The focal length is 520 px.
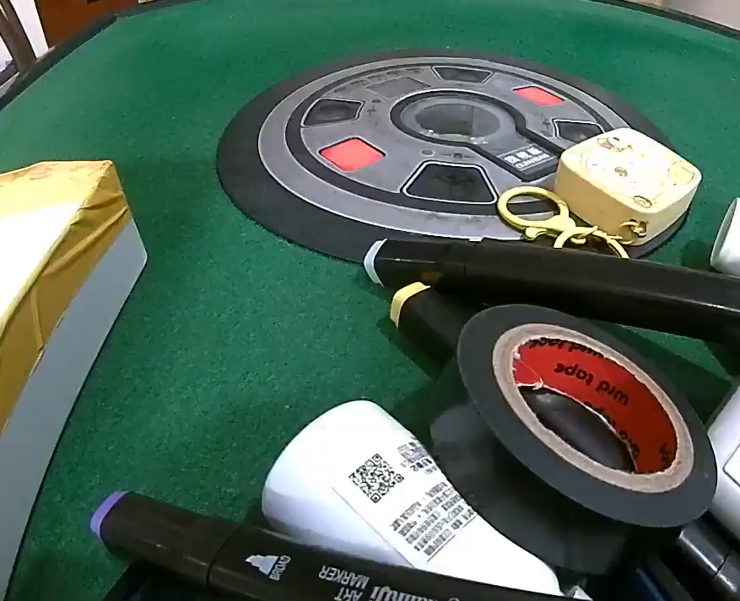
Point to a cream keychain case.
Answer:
[627, 182]

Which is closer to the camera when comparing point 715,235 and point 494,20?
point 715,235

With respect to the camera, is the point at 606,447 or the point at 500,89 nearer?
the point at 606,447

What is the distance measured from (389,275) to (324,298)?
0.072 feet

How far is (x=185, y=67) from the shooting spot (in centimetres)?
34.1

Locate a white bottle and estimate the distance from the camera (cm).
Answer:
[399,498], 8.1 cm

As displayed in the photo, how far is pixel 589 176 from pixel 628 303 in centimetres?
8.2

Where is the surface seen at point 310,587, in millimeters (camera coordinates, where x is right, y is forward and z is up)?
(-9, 68, -42)

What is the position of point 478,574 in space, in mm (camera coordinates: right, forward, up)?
(17, 72, -43)

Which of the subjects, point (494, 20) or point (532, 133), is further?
point (494, 20)

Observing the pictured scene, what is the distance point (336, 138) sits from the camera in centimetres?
23.3

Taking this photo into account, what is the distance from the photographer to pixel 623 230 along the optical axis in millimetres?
171

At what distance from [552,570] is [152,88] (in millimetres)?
361

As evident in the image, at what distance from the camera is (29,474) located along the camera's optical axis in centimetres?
11.6

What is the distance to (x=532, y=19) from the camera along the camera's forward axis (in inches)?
15.80

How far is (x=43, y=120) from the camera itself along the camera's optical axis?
0.32m

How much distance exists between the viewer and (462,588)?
0.06 metres

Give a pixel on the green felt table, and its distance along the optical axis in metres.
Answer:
(256, 346), 0.151 metres

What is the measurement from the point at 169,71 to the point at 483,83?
22.4 centimetres

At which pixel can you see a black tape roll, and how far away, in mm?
(585, 414), 106 mm

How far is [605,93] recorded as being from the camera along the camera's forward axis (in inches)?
11.12
